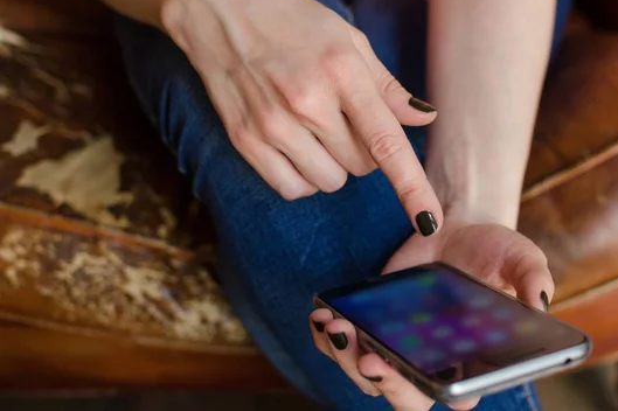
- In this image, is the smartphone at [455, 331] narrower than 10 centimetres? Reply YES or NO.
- YES
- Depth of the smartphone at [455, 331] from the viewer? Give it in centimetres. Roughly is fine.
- 56 centimetres
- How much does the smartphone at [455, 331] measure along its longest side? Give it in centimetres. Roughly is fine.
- 13 centimetres
